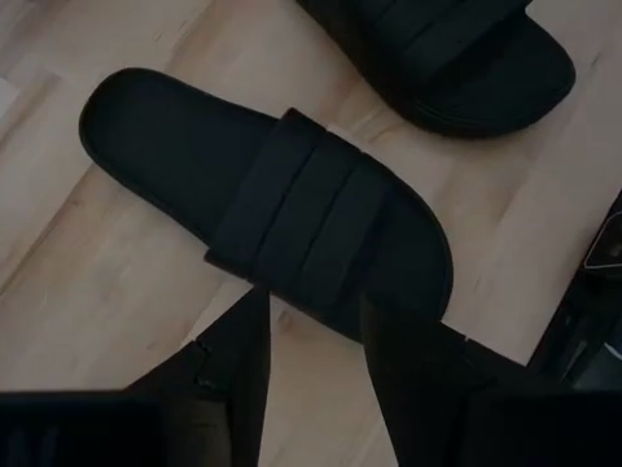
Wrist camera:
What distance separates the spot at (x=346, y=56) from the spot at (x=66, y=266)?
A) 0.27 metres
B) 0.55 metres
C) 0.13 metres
A
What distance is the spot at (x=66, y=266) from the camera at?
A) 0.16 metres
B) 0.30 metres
B
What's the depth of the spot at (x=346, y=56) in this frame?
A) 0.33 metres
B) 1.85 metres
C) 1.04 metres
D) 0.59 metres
A
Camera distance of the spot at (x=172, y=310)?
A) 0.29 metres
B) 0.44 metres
A
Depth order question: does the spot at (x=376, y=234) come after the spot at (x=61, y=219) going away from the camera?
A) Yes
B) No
B
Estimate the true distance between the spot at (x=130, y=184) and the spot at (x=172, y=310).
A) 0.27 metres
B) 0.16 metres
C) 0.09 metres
C
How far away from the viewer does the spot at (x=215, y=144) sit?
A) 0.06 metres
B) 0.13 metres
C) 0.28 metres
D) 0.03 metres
C
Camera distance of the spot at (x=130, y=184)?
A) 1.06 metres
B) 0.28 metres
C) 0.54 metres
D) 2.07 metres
B
